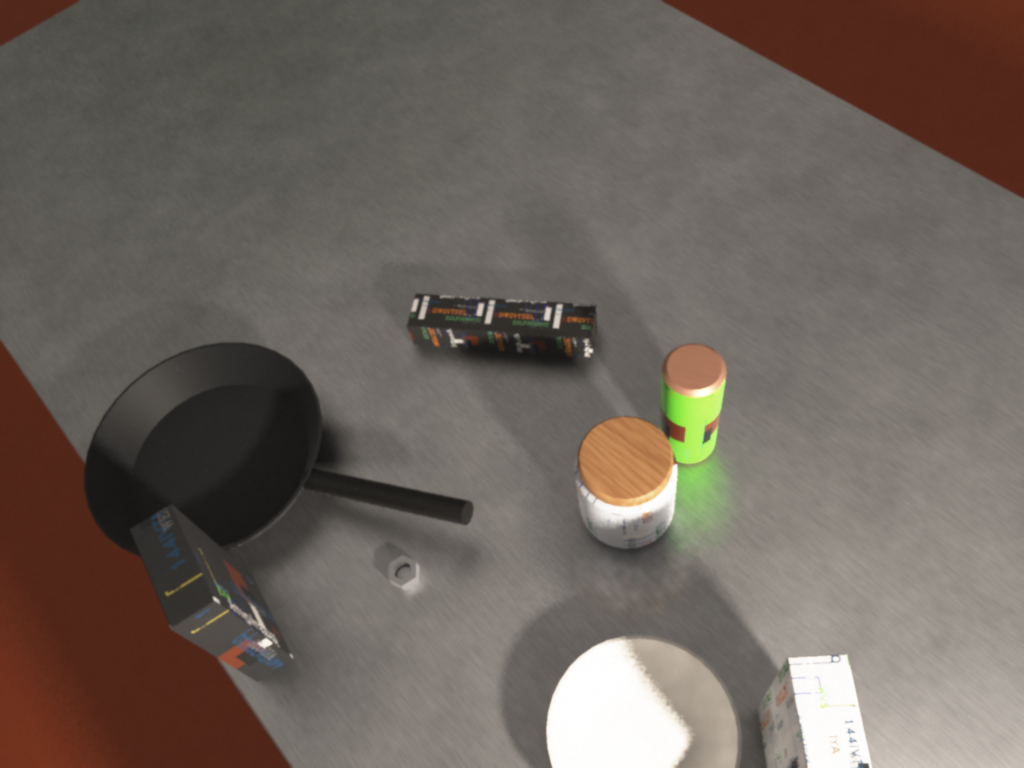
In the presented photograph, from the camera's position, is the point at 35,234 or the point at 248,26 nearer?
the point at 35,234

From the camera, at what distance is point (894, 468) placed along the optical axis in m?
0.810

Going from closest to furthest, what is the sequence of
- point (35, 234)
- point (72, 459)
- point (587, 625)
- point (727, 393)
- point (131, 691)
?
point (587, 625)
point (727, 393)
point (35, 234)
point (131, 691)
point (72, 459)

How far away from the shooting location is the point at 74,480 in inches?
71.07

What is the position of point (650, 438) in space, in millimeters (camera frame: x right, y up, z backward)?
(116, -46, -740)

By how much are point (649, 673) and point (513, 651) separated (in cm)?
11.8

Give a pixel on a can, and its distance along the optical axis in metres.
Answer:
(691,400), 0.732 metres

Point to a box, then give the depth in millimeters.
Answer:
(209, 595), 646 millimeters

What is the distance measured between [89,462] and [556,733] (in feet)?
1.717

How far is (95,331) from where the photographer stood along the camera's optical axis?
1.014 m

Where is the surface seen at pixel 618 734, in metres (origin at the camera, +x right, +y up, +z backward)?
(0.087, -0.286, -0.718)

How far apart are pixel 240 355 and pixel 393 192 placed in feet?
0.935

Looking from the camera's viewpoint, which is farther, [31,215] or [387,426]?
[31,215]

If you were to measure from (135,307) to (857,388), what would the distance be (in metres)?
0.798

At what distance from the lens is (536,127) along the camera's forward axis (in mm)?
1096

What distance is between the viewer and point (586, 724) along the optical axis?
2.369 ft

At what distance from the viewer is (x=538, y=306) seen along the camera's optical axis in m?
0.910

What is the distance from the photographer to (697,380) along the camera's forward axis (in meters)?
0.730

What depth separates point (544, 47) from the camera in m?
1.172
